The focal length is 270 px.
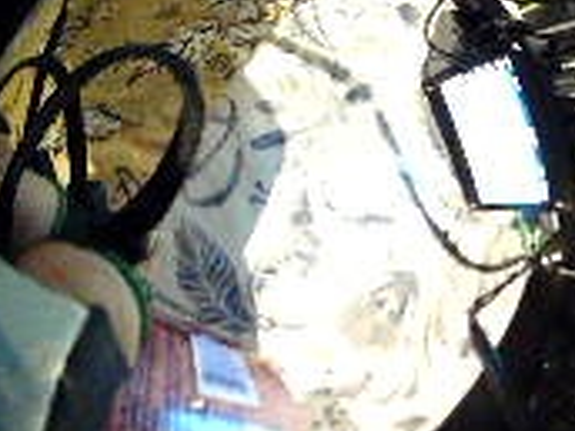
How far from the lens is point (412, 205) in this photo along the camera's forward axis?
0.207m

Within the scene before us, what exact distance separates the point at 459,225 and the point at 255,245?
18.1 cm

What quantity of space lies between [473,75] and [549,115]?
6.4 centimetres

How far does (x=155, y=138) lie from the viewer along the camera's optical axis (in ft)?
0.541

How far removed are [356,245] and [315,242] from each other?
31 millimetres

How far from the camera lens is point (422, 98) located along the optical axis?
21.0cm

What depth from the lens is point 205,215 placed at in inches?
6.90

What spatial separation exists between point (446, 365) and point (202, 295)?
24.0cm

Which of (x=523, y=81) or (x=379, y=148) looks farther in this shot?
(x=379, y=148)

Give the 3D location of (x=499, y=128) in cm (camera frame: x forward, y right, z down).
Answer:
(15.5, 14.9, -7.4)

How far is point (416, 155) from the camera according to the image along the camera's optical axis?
208mm

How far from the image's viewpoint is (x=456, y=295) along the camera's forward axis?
216 millimetres

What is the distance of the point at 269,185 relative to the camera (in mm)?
184

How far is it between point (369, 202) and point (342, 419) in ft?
0.621

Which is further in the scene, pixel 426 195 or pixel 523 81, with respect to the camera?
pixel 426 195

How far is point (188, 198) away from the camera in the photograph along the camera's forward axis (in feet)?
0.569

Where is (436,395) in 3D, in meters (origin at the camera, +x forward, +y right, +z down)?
(0.212, 0.146, 0.189)

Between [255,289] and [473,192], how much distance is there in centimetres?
20.0

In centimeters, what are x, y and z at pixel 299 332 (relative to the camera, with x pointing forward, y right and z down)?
(18.6, 0.6, 8.3)

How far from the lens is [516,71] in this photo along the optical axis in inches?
4.79
